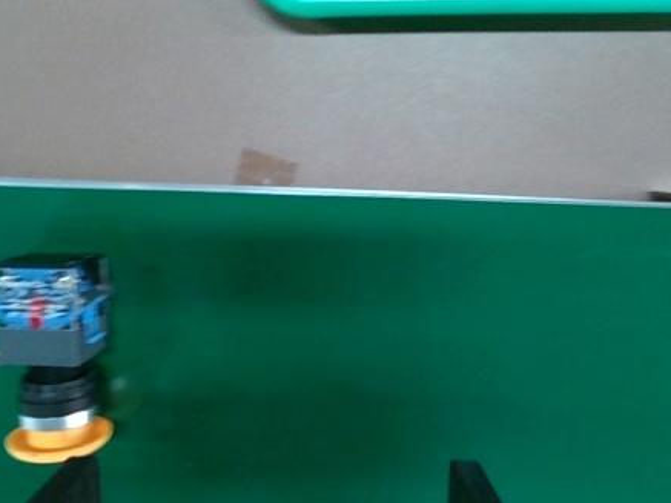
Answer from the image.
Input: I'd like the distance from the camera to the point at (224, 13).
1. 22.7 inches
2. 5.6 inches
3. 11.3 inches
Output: 3.
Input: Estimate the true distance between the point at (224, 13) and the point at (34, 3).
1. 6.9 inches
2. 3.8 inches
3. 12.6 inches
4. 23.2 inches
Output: 2.
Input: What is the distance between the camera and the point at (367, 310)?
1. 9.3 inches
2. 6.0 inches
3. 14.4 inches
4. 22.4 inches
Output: 1.
